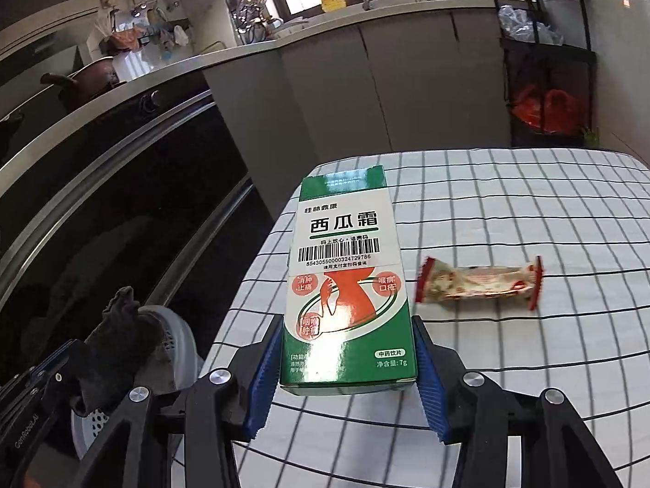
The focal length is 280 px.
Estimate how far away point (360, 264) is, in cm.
12.1
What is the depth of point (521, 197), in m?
0.316
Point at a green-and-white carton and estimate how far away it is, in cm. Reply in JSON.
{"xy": [348, 340], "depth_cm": 10.3}
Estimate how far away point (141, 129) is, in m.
0.446
